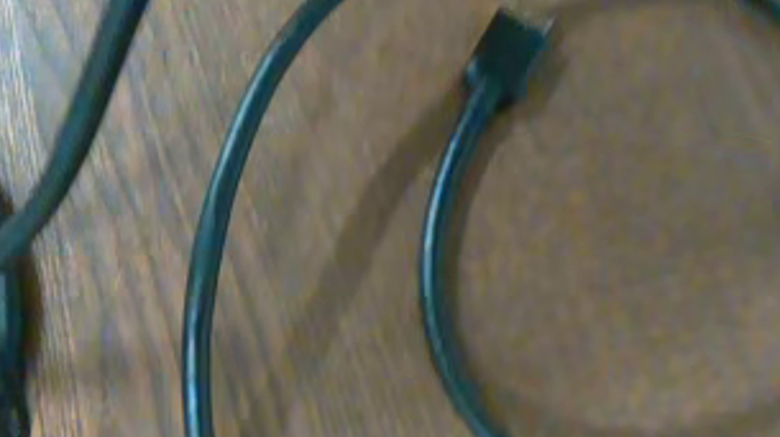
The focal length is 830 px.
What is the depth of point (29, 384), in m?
0.169
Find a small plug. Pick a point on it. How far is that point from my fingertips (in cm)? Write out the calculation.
Where the fingertips would meet: pixel (435, 403), depth ≈ 9.5 cm
Small plug: pixel (510, 47), depth ≈ 21.1 cm
Forward = object depth - fingertip depth = 21.1 - 9.5 = 11.6 cm
Right of the fingertips ≈ 1.9 cm
Down from the fingertips ≈ -4.8 cm
Straight-line distance = √(forward² + right² + down²) = √(11.6² + 1.9² + (-4.8)²) = 12.7 cm
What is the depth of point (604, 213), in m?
0.205
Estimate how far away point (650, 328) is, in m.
0.196
